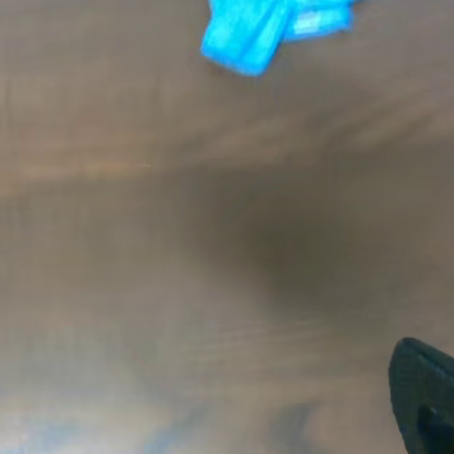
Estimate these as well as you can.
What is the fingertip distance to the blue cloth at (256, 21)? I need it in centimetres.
34.1

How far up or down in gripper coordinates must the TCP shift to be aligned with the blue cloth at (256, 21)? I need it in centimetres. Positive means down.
-8.2

